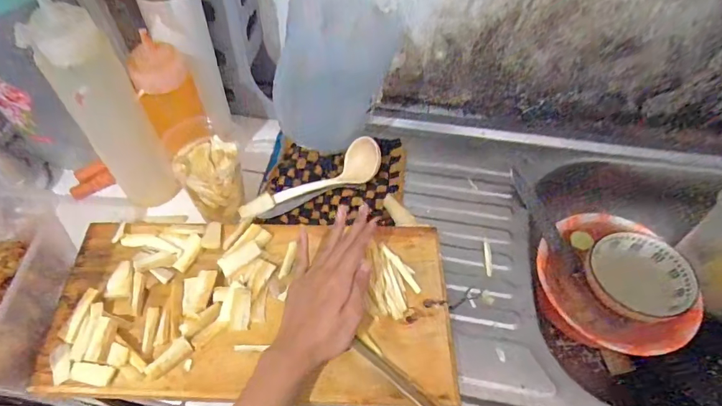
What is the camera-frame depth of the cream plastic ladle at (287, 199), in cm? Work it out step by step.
Opposite edges: (243, 220), (376, 143)
True size across the view ≈ 18.3 cm
Size in the image = √((376 - 243)² + (220 - 143)²) = 154 px
Focal length ≈ 430 px
Distance = focal length × true size / size in the image = 430 × 18.3 / 154 = 51.1 cm
